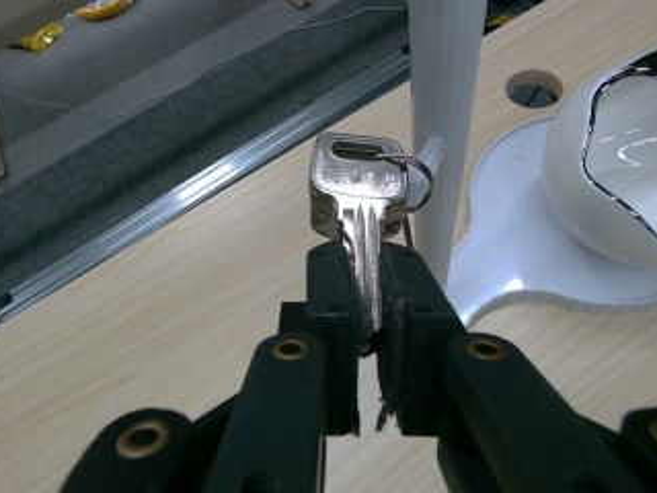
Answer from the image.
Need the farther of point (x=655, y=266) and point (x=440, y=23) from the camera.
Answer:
Point (x=655, y=266)
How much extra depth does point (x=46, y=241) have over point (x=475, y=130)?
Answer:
91.3 cm
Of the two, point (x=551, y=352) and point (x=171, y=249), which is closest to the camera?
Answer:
Point (x=551, y=352)
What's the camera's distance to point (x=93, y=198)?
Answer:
136.9 cm
